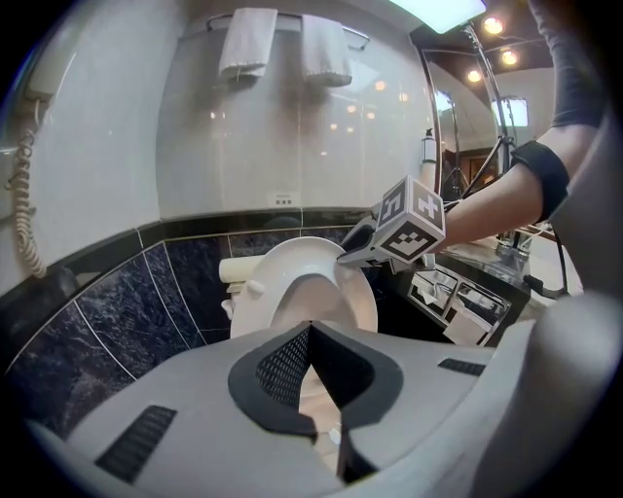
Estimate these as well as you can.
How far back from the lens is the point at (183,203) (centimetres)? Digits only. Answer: 36
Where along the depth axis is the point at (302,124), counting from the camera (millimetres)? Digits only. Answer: 377
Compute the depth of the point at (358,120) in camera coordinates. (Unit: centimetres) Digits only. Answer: 41
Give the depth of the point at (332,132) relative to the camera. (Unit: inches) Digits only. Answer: 16
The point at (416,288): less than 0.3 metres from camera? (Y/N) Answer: N
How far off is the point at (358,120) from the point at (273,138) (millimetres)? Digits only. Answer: 314
